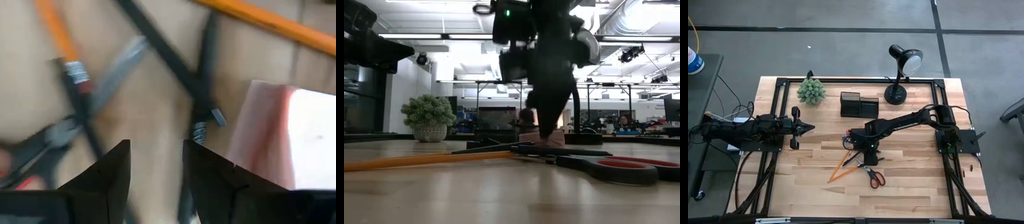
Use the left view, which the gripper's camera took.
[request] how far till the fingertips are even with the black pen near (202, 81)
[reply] 2.5 centimetres.
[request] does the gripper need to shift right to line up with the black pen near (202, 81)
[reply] Yes
